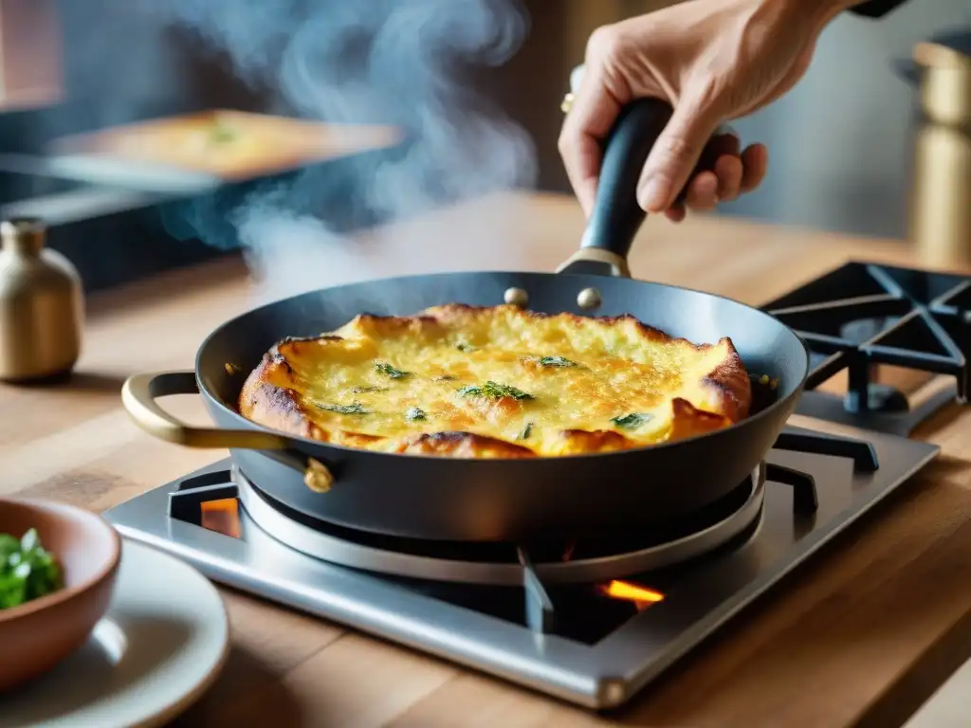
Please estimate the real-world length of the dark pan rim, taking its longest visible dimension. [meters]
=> 0.281
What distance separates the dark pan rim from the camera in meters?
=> 0.792
